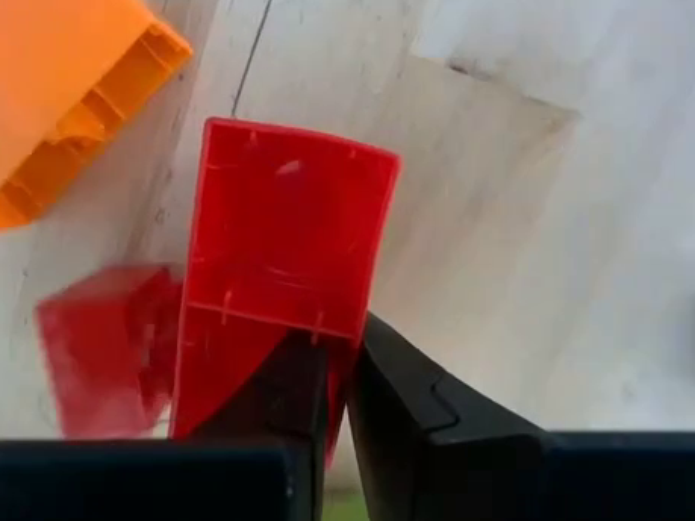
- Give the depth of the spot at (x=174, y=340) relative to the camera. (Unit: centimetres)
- approx. 10.8 centimetres
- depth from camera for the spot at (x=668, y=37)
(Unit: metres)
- approx. 0.121 metres
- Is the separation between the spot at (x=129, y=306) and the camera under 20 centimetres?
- yep
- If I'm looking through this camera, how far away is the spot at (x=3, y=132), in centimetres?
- approx. 8.8 centimetres
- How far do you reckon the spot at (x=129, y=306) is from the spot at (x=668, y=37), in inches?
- approx. 5.3 inches
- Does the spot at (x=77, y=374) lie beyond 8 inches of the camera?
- nope
